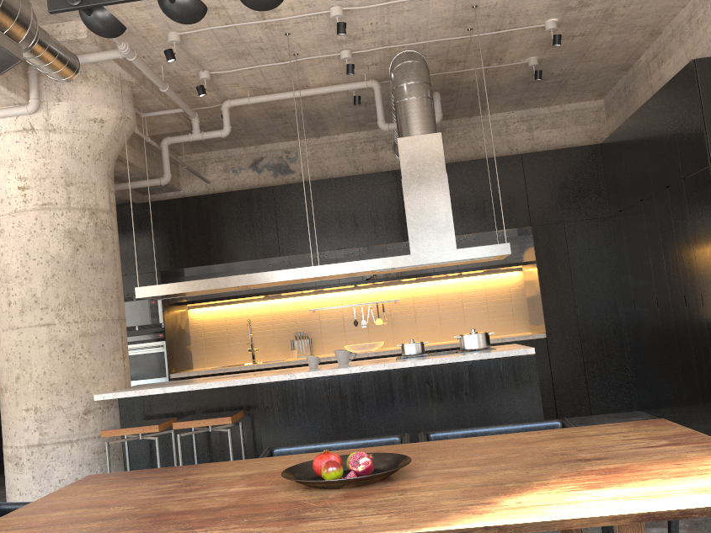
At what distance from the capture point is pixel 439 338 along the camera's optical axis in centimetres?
954

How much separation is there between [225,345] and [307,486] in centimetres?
747

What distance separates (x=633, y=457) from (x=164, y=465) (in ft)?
15.4

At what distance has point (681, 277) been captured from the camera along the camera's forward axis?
6.63 metres

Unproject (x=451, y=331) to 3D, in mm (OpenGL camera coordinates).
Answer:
(1222, -823, -9528)

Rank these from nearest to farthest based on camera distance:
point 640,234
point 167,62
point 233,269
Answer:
1. point 167,62
2. point 640,234
3. point 233,269

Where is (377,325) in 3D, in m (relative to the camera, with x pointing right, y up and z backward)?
(0.28, -0.76, -9.60)

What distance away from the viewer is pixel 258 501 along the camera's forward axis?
2.31 meters

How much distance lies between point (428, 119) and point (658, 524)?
355 cm

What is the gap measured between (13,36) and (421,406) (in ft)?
12.5

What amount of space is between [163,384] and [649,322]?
15.8ft

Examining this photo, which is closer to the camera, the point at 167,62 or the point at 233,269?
the point at 167,62

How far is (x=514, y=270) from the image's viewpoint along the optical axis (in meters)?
9.53

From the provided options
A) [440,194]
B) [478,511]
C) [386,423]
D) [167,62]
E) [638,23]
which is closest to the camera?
[478,511]

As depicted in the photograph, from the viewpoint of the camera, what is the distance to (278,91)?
7.79 metres

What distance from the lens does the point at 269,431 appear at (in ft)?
19.2

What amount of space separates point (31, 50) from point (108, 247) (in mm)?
2001

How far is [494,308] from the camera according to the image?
9.51m

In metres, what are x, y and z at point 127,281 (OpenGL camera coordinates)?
(-2.71, -0.18, -8.82)

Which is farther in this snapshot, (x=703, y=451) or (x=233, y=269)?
(x=233, y=269)

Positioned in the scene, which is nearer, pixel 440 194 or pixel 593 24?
pixel 440 194

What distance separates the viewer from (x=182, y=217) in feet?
29.0

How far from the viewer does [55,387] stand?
5.95 meters
